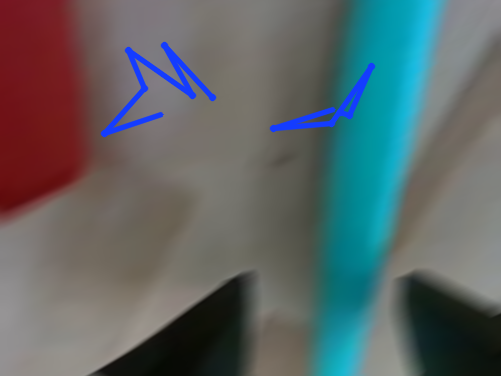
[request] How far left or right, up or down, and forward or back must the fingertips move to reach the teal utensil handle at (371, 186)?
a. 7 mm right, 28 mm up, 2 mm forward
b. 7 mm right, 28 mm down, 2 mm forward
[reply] a
